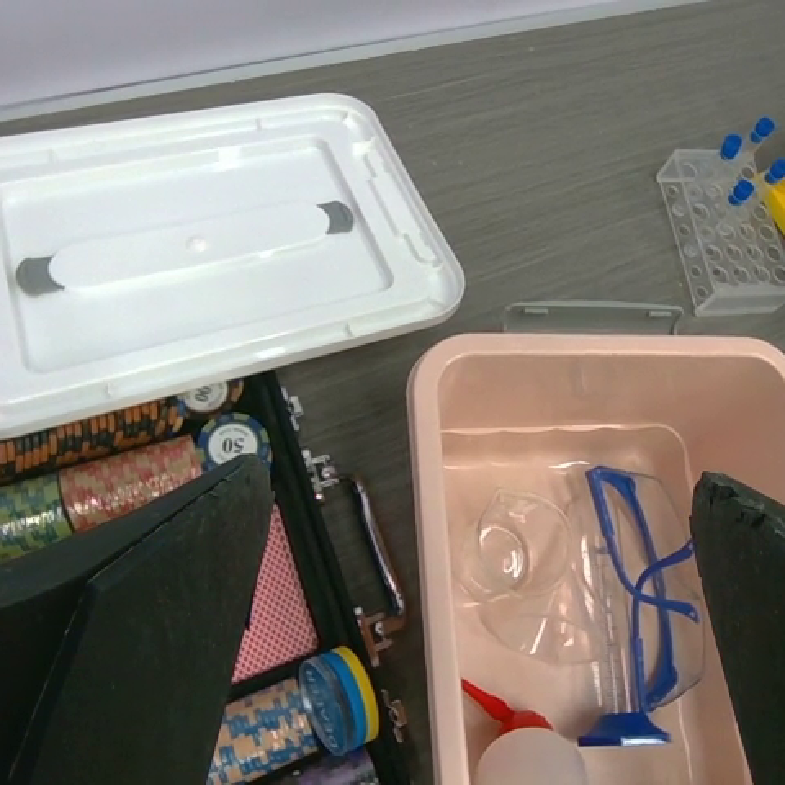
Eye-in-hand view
Q1. Is your hand currently to the right of the lid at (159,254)?
A: No
B: Yes
A1. B

Q2. Is the end effector offset to the left relative to the pink tub at (669,408)?
A: Yes
B: No
A2. A

Q3. Which direction in the image, down or up, should the pink tub at (669,408) be moved toward the lid?
A: up
B: down
A3. A

